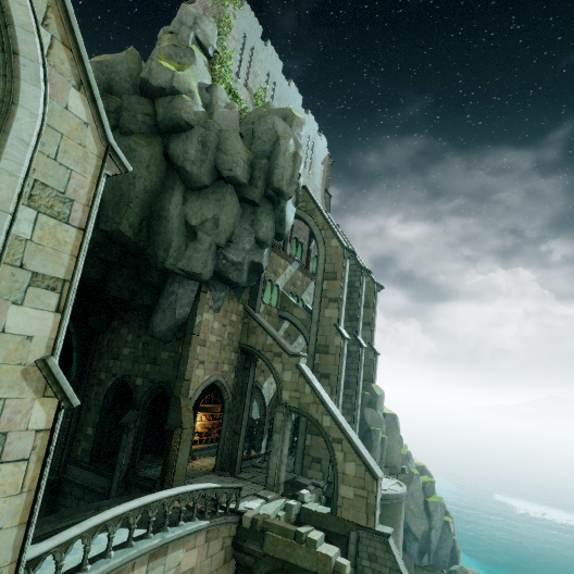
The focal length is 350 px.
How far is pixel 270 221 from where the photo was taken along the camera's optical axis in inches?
828

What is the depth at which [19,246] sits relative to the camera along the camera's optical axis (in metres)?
7.82

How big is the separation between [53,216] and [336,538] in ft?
58.3

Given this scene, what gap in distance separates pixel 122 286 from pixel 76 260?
12.2m

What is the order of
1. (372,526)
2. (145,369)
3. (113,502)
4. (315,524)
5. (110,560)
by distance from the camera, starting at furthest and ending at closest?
1. (145,369)
2. (315,524)
3. (372,526)
4. (113,502)
5. (110,560)

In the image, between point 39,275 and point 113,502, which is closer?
point 39,275

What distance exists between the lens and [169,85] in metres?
19.0

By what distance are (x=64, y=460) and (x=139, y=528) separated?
11.5 meters

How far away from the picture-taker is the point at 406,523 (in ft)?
89.0

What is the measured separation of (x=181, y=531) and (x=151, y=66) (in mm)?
21305

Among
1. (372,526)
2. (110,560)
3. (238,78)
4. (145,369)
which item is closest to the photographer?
(110,560)

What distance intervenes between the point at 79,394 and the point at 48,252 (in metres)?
16.9

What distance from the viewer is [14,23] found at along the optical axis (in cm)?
792

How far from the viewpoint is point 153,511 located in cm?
1130

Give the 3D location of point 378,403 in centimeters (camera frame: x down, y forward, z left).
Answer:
(1001, 2866, -788)

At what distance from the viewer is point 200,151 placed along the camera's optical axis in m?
18.8

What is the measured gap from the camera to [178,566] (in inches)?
467

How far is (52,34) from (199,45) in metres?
15.9

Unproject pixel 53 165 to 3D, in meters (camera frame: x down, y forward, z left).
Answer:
(-2.75, 8.50, 5.33)

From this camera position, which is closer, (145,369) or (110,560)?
(110,560)

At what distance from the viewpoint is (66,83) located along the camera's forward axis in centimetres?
885

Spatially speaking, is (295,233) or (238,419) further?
(295,233)

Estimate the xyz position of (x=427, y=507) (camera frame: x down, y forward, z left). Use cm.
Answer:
(1916, 2844, -1227)
